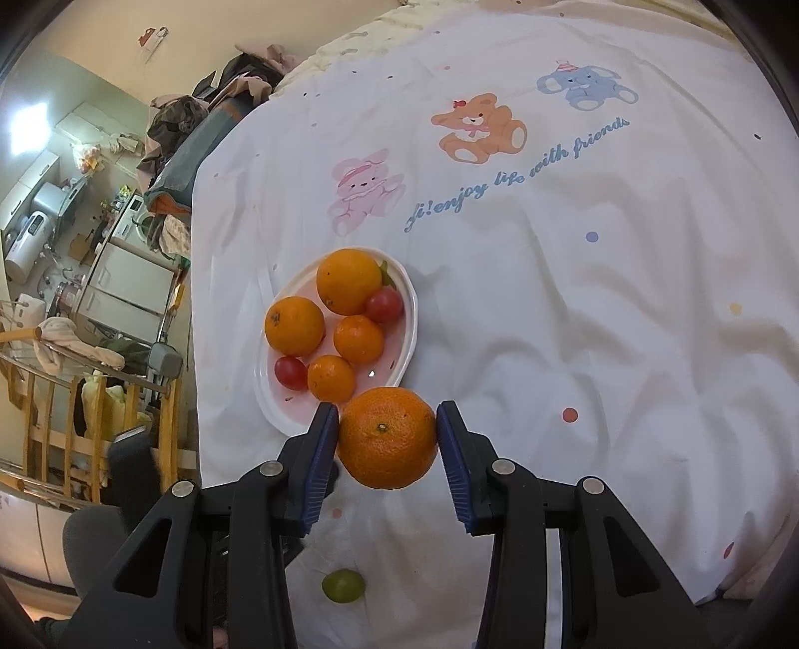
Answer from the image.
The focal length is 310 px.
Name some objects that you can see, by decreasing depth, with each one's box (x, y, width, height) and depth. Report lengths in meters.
- beige cloth: [159, 215, 31, 44], 0.748 m
- red grape: [274, 356, 34, 35], 0.287 m
- white plate: [255, 248, 163, 189], 0.283 m
- red grape: [366, 287, 37, 37], 0.253 m
- green lime: [322, 569, 44, 35], 0.172 m

